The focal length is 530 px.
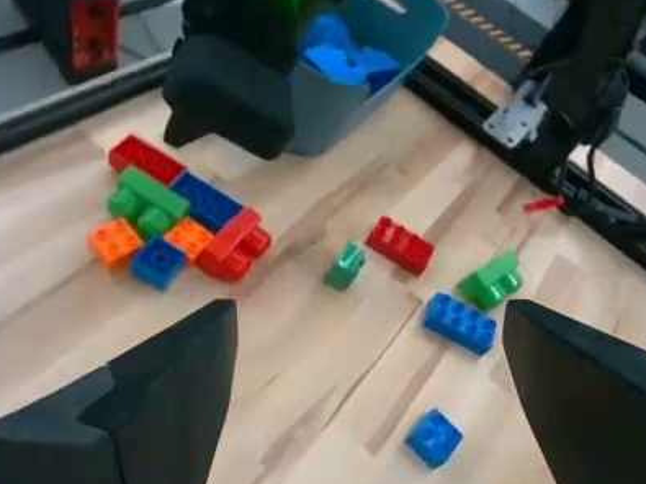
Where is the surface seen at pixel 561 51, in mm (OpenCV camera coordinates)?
(447, -357, 974)

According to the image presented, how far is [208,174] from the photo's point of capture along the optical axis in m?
0.52

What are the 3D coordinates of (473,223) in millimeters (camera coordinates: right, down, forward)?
(172, -22, 606)

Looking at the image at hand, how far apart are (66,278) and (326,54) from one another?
1.176ft

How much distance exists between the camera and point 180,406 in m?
0.08

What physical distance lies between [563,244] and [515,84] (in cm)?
31.1

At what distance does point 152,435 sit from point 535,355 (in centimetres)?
6.5

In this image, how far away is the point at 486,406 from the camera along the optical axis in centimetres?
47.1

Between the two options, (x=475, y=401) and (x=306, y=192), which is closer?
(x=475, y=401)

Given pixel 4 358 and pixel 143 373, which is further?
pixel 4 358

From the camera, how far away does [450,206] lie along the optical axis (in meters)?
0.61

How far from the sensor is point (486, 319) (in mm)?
501

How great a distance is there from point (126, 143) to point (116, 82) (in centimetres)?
9.3

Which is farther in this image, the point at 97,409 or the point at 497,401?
the point at 497,401

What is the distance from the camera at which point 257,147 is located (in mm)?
245

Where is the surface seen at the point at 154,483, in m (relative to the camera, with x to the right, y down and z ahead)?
(-0.022, 0.032, 0.070)

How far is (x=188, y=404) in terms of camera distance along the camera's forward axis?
8.0 cm

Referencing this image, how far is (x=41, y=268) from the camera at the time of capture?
41.2cm

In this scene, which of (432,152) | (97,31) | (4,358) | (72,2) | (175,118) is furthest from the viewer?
(97,31)

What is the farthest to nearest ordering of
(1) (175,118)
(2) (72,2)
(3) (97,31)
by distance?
1. (3) (97,31)
2. (2) (72,2)
3. (1) (175,118)

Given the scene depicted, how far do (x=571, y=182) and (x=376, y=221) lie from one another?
12.11 inches

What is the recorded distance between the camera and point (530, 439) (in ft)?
1.52

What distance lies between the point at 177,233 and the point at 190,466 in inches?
14.98
